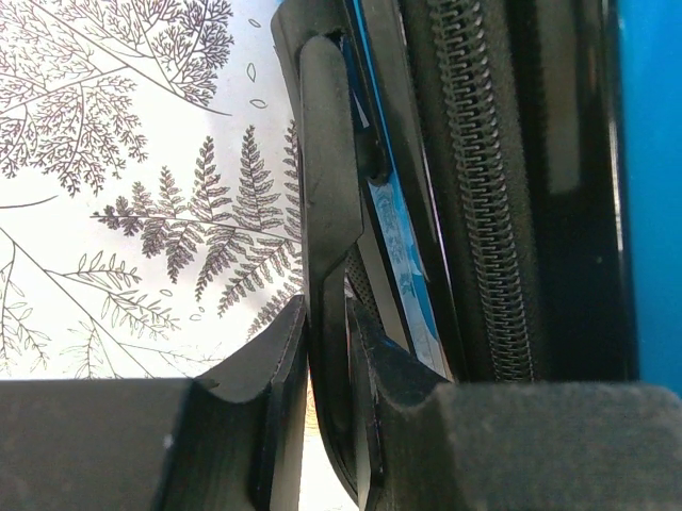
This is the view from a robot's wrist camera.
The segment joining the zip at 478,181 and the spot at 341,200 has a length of 0.036 meters.
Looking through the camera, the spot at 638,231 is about 0.099 meters away.
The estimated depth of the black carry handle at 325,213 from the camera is 0.115 meters.
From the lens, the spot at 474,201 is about 0.108 meters away.
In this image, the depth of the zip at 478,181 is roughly 0.105 meters.
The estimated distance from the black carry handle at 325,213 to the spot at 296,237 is 0.077 meters.
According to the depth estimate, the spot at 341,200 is 0.116 meters from the camera.
